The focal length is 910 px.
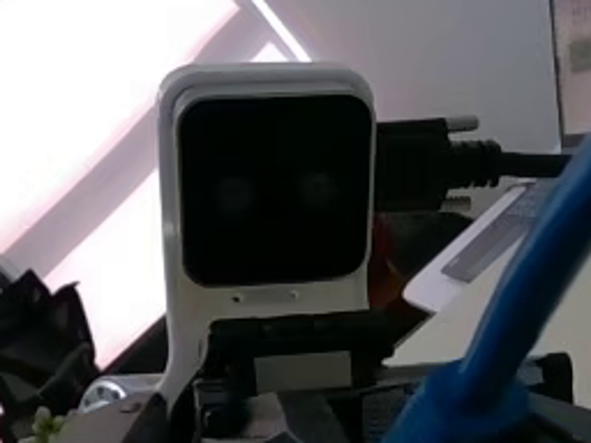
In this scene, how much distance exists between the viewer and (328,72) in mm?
197

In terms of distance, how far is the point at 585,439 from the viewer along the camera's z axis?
7.8 cm

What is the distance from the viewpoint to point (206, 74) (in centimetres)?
19.1

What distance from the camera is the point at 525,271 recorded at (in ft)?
0.24

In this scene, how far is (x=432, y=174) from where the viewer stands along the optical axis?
8.65 inches

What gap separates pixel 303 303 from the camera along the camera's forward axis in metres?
0.20

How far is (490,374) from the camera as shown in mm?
80

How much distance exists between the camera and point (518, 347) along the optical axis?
7.8cm
